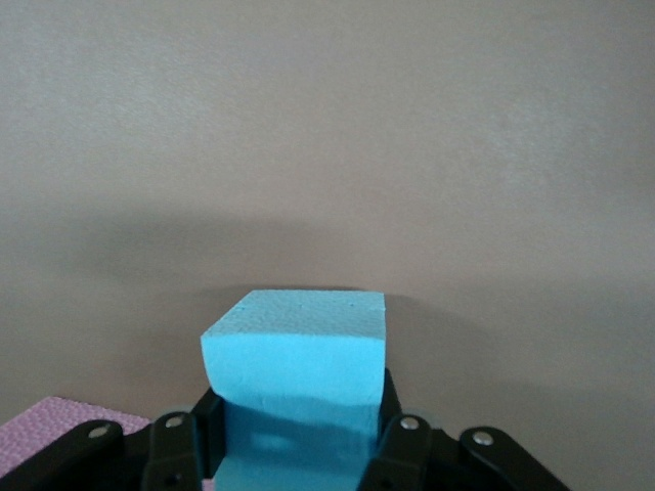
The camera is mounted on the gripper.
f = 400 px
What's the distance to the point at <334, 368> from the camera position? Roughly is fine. 12cm.
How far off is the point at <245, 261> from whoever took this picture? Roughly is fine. 20cm.
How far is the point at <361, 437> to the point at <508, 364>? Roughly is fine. 10cm.
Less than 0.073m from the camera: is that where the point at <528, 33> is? No.
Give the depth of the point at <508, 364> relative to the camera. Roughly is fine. 19cm.
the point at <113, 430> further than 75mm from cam Yes.
